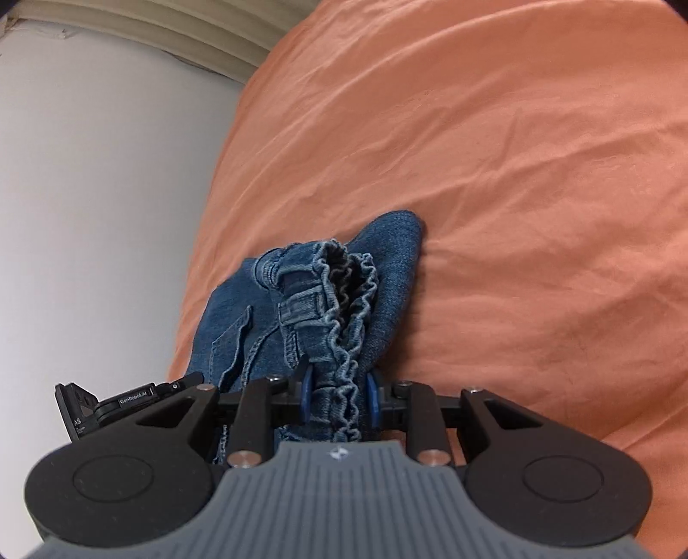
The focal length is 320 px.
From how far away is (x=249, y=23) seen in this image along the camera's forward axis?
3.329 feet

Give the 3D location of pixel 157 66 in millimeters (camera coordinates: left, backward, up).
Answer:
(899, -1074, 1079)

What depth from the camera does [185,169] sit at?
3.631 feet

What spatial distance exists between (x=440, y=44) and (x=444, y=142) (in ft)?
0.317

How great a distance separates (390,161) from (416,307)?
111 mm

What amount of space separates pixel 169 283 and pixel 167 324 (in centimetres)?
14.0

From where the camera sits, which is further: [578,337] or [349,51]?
[349,51]

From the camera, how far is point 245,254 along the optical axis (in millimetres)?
356

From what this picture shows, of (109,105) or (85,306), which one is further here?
(109,105)

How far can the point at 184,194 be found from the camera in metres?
1.084

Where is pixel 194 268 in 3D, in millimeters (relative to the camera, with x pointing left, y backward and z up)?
(278, -555, 36)

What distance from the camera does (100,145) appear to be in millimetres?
874

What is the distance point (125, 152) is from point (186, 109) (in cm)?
37.4

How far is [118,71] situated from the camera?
3.080ft

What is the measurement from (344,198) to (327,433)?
180 mm

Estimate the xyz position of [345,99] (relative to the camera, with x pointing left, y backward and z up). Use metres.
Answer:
(-0.003, -0.264, 0.177)

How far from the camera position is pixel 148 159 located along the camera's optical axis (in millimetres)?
1005

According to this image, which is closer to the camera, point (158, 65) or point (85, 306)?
point (85, 306)

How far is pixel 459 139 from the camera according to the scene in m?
0.164

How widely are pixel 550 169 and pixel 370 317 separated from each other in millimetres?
110

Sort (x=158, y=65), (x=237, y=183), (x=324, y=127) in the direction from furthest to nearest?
1. (x=158, y=65)
2. (x=237, y=183)
3. (x=324, y=127)

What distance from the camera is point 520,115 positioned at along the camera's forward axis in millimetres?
133

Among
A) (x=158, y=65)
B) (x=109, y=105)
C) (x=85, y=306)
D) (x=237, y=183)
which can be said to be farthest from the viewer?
(x=158, y=65)
